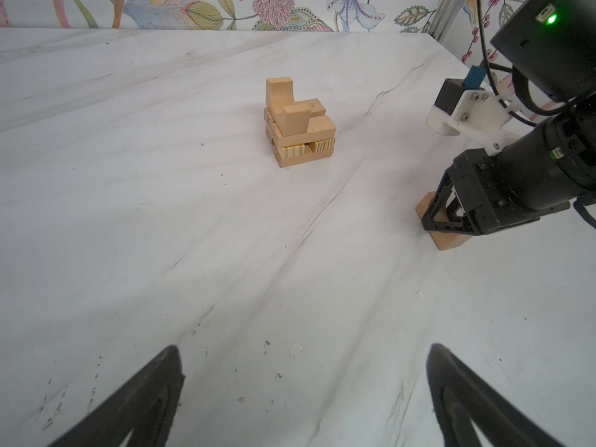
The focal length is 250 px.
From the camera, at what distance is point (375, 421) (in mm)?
195

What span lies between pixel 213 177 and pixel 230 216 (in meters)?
0.054

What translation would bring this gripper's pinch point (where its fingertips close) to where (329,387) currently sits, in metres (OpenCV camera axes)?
(0.023, 0.073, 0.107)

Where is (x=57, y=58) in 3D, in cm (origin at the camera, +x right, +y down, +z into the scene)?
(-33.5, -21.5, 35.4)

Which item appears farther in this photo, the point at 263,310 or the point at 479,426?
the point at 263,310

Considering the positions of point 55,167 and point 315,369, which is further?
point 55,167

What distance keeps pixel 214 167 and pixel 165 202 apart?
0.066 m

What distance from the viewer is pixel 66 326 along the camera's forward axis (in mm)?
198

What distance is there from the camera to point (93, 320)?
0.202 metres

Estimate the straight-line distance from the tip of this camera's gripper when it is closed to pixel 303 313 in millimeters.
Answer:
136

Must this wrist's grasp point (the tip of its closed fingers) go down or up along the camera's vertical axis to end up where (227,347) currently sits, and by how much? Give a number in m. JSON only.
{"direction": "down", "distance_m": 0.044}

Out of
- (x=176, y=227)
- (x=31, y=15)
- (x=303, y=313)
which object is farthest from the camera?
(x=31, y=15)

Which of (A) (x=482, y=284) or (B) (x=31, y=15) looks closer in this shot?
(A) (x=482, y=284)

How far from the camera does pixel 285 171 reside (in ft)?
1.024

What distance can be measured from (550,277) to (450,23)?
66.9cm

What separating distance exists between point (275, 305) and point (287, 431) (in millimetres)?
85

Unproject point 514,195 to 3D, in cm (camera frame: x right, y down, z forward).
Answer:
(17.8, -2.2, 20.0)

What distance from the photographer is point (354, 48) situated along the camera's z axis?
1.709 ft

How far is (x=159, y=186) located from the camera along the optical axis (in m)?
0.273

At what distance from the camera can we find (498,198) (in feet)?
0.653

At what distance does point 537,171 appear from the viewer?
18.0 cm

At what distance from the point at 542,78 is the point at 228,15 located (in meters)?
0.549

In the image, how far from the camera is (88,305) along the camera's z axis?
207 mm

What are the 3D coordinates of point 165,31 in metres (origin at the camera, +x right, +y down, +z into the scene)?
(-0.231, -0.313, 0.436)

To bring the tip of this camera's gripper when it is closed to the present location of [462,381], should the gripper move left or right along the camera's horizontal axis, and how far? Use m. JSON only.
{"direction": "right", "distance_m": 0.047}

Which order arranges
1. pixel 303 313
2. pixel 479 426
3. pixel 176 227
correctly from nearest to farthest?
1. pixel 479 426
2. pixel 303 313
3. pixel 176 227

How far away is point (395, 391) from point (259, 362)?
11.3 centimetres
